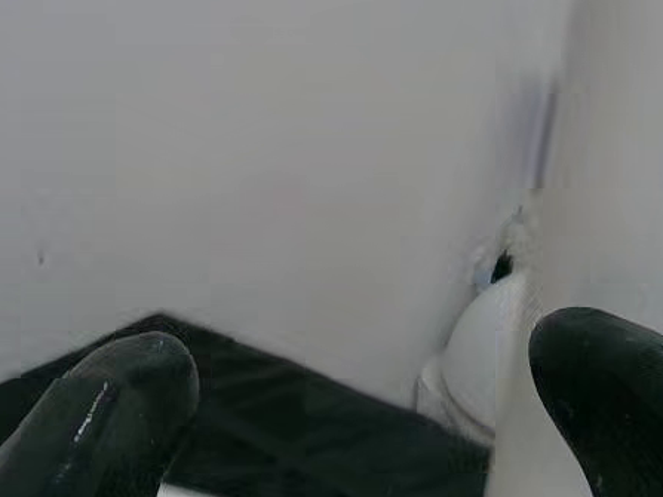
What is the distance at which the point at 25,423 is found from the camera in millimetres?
69

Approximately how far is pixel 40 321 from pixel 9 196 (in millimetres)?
116

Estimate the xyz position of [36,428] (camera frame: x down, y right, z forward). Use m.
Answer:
(0.020, -0.034, 0.067)

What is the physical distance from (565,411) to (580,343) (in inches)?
0.43

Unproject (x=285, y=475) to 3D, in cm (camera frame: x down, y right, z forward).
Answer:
(17.3, -3.5, 45.7)

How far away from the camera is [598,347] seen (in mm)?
85

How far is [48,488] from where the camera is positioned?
59mm

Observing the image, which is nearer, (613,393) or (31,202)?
(613,393)

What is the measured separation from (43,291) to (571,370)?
529mm

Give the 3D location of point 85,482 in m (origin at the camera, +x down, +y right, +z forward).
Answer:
(0.024, -0.026, 0.061)

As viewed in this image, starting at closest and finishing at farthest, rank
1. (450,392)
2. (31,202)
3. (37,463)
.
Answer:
1. (37,463)
2. (31,202)
3. (450,392)

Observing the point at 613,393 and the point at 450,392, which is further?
the point at 450,392

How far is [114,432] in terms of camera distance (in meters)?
0.069

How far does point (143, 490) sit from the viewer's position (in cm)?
7.4

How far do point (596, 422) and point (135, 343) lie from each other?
65 millimetres

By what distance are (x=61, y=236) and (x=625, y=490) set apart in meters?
0.537

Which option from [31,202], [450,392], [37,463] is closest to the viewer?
[37,463]

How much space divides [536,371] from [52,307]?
0.526 metres

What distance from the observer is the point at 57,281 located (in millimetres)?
537

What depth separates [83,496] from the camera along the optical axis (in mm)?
61

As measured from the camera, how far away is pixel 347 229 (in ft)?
2.885

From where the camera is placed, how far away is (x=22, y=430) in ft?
0.221
